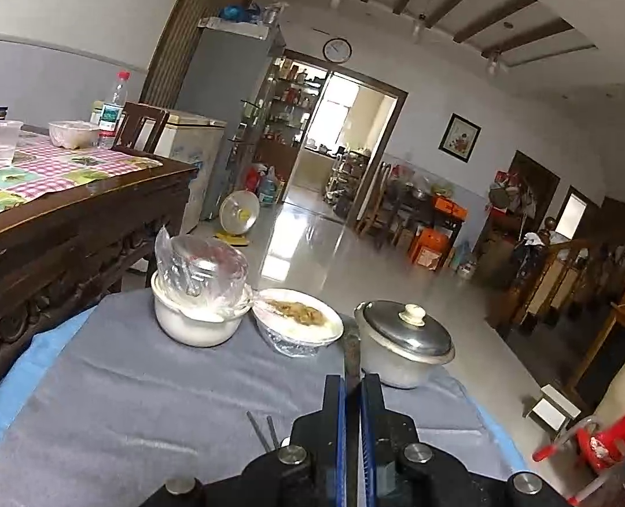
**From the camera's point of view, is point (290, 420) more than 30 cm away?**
yes

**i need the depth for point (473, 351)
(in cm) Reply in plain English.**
Along the camera's viewing axis, point (473, 351) is 240.8 cm out.

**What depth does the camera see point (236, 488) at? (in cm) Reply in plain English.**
Point (236, 488) lies at roughly 6.5 cm from the camera.

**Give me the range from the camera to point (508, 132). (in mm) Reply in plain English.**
Point (508, 132) is at a depth of 4407 mm.

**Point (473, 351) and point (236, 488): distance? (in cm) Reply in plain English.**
Point (473, 351) and point (236, 488) sit about 272.8 cm from each other.

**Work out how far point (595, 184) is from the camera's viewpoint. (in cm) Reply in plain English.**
Along the camera's viewing axis, point (595, 184) is 449.1 cm out.

